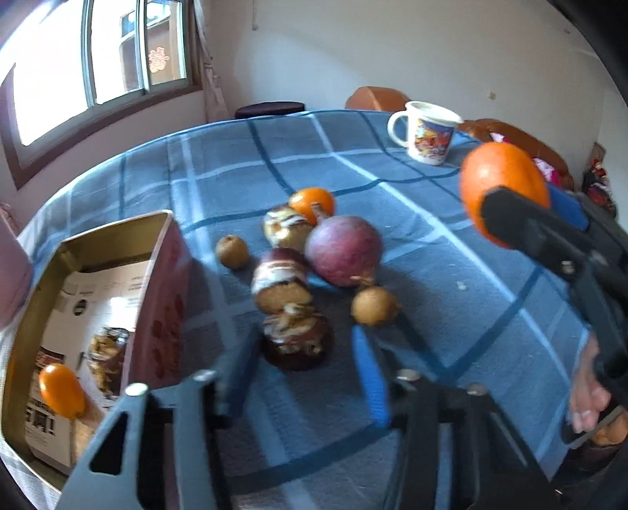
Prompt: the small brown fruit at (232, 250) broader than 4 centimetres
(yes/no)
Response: no

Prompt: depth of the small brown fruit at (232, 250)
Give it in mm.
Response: 165

